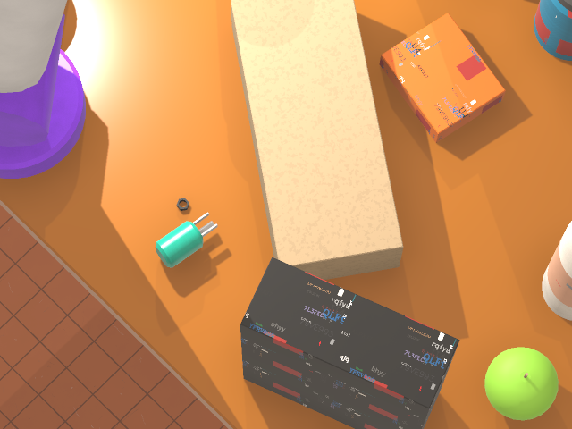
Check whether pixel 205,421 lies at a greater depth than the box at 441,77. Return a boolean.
true
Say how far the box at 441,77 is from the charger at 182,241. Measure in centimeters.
approx. 27 centimetres
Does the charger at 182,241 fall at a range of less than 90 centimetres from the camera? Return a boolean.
false
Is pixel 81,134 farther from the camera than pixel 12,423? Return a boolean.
false
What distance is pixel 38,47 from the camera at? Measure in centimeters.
approx. 161 centimetres
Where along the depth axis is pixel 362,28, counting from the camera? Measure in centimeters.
approx. 188 centimetres
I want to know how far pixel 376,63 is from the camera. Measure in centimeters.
approx. 187 centimetres
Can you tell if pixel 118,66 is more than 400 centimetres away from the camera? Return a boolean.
false
